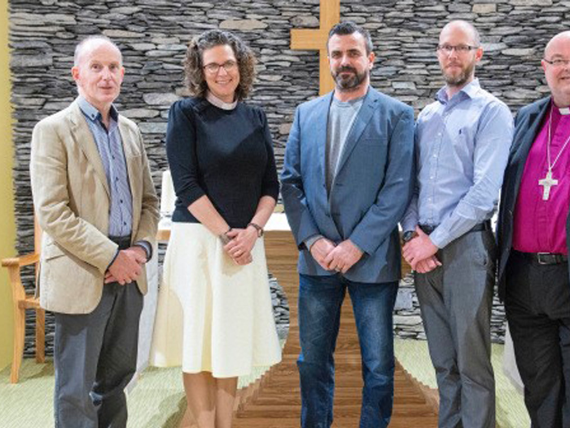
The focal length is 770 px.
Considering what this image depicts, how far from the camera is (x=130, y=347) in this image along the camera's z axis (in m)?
2.72

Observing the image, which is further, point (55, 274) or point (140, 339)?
point (140, 339)

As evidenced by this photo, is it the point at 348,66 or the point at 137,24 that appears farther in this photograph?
the point at 137,24

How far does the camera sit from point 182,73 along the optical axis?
4.88 m

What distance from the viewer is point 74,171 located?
99.2 inches

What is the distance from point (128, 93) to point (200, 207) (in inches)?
101

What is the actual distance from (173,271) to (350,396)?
1000 mm

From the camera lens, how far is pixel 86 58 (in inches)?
101

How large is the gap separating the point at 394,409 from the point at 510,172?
3.70 ft

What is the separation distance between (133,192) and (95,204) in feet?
0.52

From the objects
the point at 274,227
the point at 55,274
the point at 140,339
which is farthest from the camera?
the point at 140,339

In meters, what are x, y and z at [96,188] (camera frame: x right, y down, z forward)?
(-0.62, -0.08, 2.55)

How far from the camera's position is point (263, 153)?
2.66m

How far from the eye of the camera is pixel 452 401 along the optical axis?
2594mm

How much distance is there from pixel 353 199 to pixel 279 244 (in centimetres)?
59

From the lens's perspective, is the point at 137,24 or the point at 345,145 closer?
the point at 345,145

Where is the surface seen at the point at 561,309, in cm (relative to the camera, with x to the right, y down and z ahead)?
(89, 31, 243)

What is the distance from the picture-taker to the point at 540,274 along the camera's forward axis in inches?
96.4

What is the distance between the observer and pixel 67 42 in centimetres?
483

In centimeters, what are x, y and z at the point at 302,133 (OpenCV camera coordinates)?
(6, -29, 275)

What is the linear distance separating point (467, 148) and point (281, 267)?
0.98 metres

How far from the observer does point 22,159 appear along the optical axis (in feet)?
15.7

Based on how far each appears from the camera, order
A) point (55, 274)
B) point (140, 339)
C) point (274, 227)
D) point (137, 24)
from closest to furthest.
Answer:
point (55, 274) → point (274, 227) → point (140, 339) → point (137, 24)
